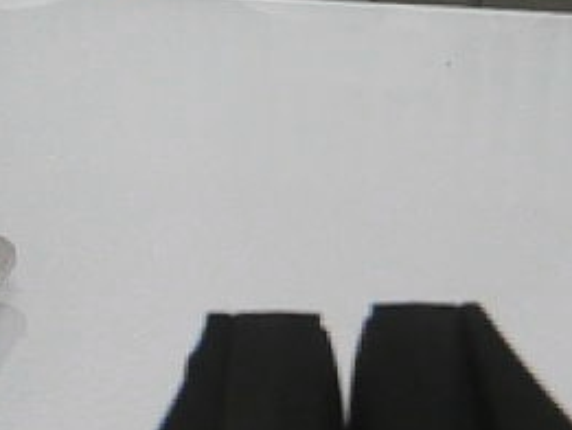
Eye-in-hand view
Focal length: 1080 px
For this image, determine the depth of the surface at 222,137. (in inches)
24.9 inches
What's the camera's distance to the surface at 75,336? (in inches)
17.9 inches
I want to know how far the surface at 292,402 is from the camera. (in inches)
4.0 inches
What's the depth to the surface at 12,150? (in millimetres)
612 millimetres
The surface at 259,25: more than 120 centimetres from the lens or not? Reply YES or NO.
NO
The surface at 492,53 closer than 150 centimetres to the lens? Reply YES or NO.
YES
